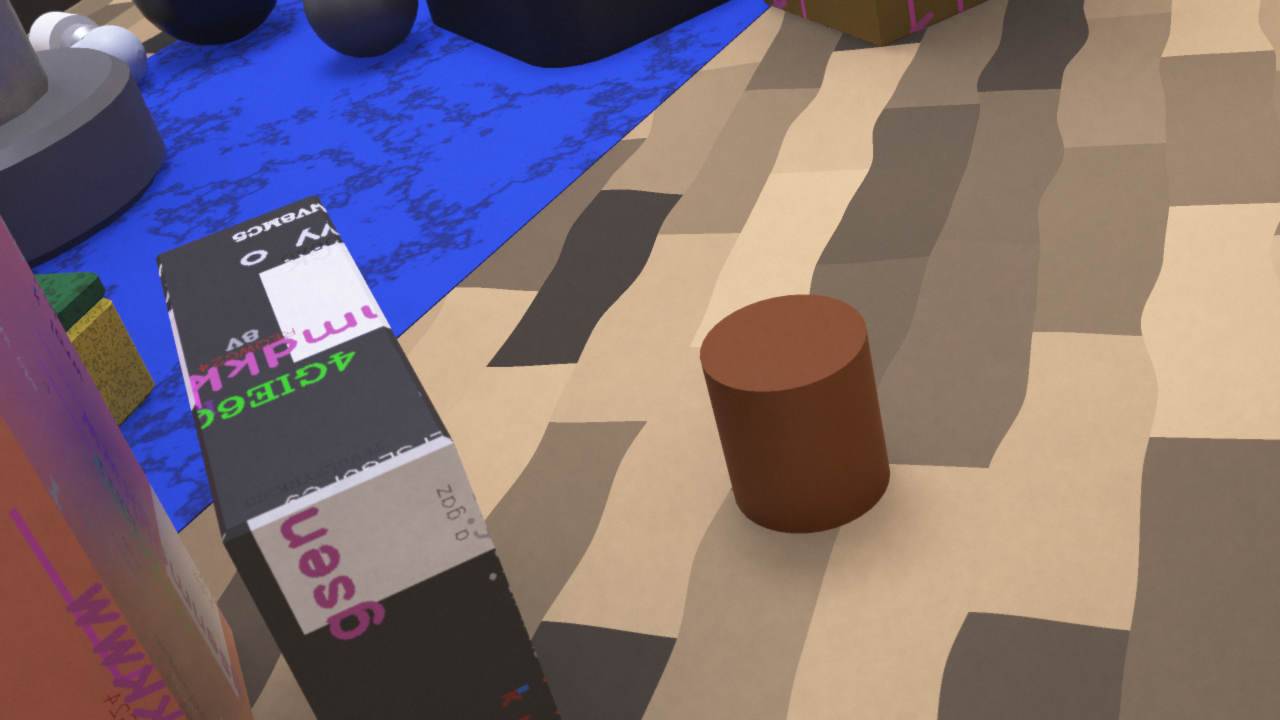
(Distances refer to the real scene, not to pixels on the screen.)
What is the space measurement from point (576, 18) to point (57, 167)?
0.159m

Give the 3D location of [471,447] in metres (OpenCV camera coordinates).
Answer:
(-0.034, 0.017, 0.269)

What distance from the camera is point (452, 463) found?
0.144 meters

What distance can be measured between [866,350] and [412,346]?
0.416 ft

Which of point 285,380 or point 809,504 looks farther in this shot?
point 809,504

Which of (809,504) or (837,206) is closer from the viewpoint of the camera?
(809,504)

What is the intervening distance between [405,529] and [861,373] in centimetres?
9.4

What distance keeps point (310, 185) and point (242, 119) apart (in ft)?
0.257

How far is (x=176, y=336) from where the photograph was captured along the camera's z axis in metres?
0.177

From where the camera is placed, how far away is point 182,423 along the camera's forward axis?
30.2 cm

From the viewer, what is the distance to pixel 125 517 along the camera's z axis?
18.5 cm

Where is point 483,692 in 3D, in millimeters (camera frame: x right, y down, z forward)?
(-18, 39, 160)

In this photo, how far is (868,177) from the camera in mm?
324

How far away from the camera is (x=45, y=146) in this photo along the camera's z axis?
1.260 feet

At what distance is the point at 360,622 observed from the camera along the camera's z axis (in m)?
0.148

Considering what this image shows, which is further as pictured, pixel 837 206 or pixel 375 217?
pixel 375 217

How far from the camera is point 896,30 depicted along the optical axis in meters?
0.383
